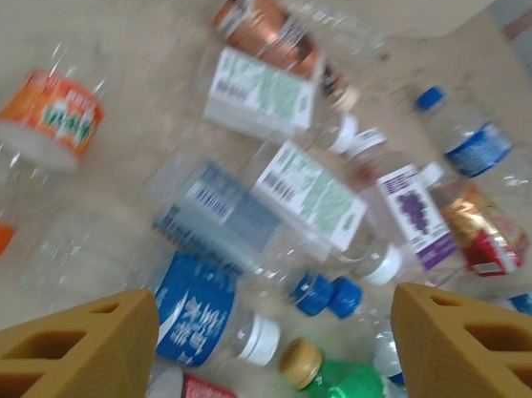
Input: In 3D, how far are the fingertips from the light-blue label at (487, 147) in cm?
Output: 41.2 cm
